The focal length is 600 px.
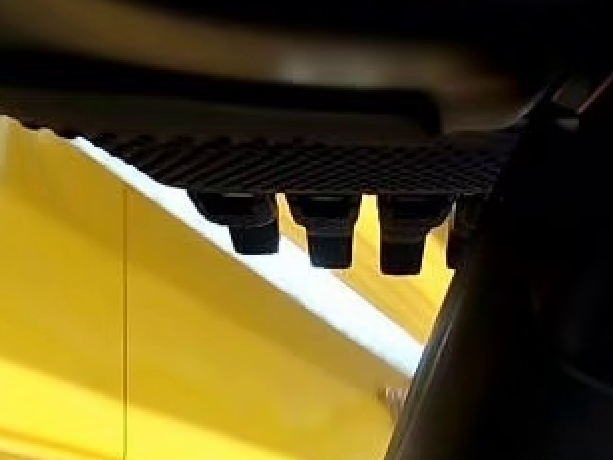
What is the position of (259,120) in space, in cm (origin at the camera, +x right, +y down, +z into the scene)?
(-0.5, -1.1, 6.8)

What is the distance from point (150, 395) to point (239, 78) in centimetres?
68.6

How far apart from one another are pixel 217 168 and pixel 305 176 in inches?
0.50

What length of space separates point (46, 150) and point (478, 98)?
82.4 centimetres

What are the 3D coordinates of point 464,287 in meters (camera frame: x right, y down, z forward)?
(0.020, 0.007, 0.076)

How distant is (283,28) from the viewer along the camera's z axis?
0.058m

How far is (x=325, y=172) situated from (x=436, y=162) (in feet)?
0.056

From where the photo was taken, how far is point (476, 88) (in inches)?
2.43

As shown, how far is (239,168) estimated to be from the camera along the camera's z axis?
0.093 metres

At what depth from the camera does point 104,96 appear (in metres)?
0.069

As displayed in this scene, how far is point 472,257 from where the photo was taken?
7.6 centimetres

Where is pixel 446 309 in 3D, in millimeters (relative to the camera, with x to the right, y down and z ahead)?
(19, 11, 79)

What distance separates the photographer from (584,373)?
62 millimetres

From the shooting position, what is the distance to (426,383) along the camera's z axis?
81 millimetres

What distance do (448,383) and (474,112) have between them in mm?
33

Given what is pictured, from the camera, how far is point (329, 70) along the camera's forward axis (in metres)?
0.061

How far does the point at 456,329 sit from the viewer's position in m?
0.074
